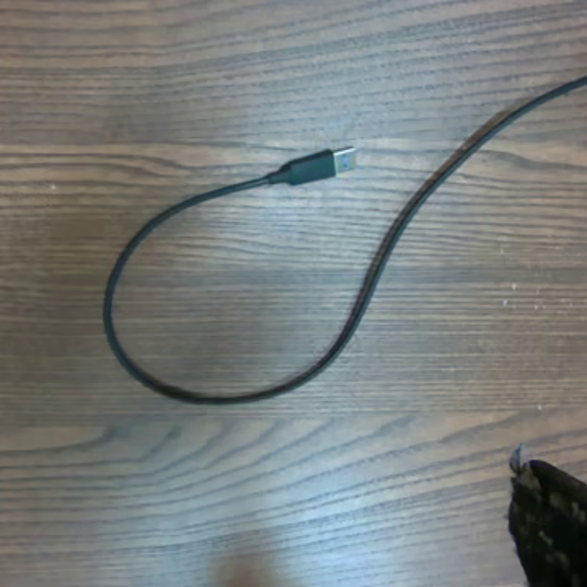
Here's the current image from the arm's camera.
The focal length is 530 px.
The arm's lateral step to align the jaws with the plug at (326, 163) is 4cm right.
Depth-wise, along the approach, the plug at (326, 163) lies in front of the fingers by 22cm.
